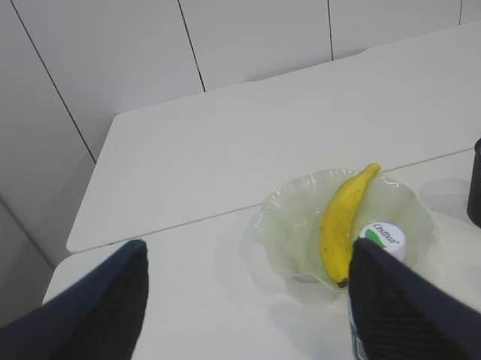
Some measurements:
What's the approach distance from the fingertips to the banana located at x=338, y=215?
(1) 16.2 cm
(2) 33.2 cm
2

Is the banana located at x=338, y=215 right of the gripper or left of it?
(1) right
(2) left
1

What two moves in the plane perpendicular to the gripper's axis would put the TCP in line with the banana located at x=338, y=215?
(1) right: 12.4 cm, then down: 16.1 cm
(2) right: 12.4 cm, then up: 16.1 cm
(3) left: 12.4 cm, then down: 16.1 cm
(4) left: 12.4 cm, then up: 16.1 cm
1

